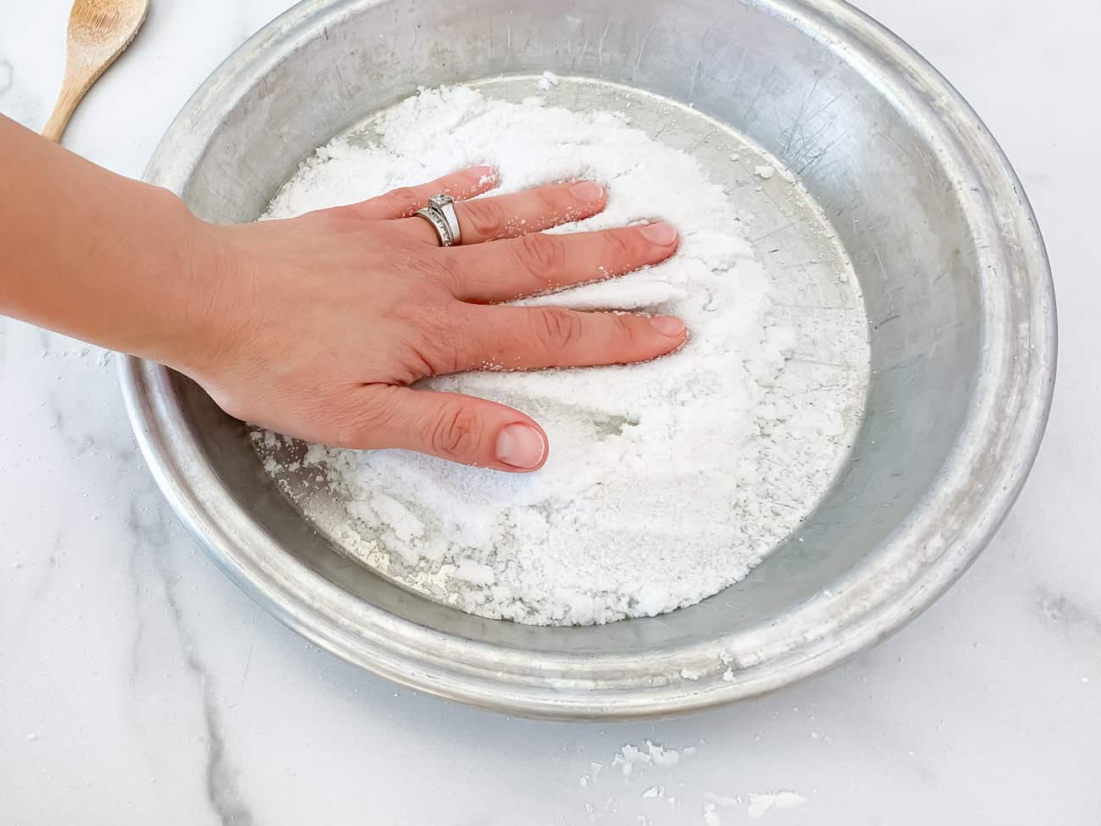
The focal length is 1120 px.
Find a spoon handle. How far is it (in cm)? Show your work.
Position in the image: (64, 107)
Edge pixels: (47, 140), (77, 81)
Size in the image = sqrt((77 - 47)**2 + (140 - 81)**2) = 66 px
True size ~ 2.5 cm
Depth = focal length * true size / size in the image = 1120 * 2.5 / 66 = 42.4 cm
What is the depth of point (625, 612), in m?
0.341
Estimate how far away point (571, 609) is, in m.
0.341
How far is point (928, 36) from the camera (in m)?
0.450
